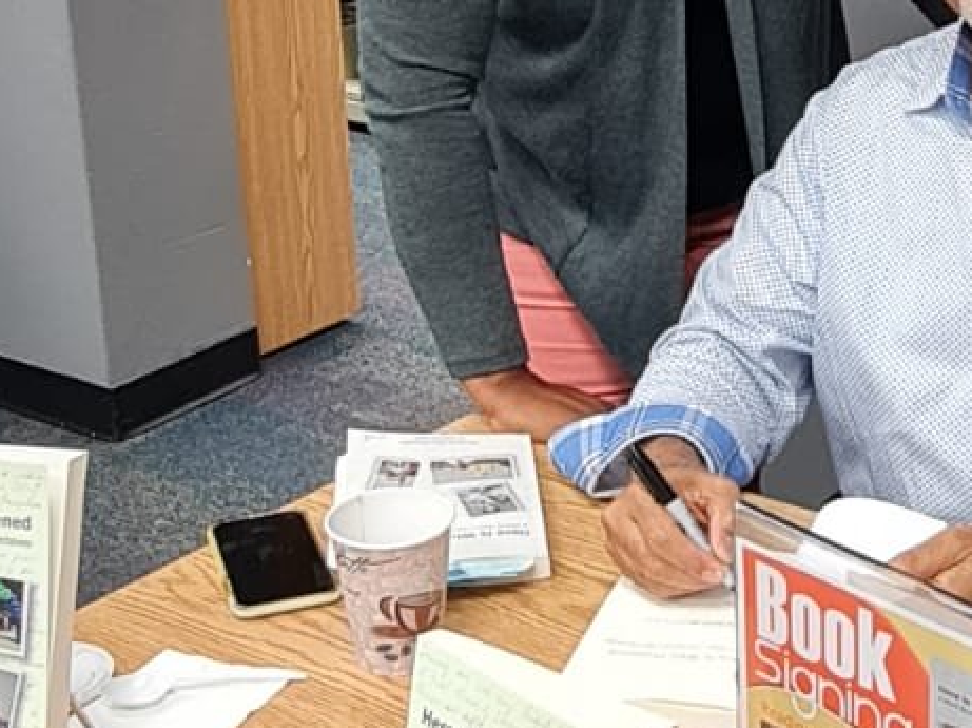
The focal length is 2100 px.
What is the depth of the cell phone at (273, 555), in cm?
155.9
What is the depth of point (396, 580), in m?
1.41
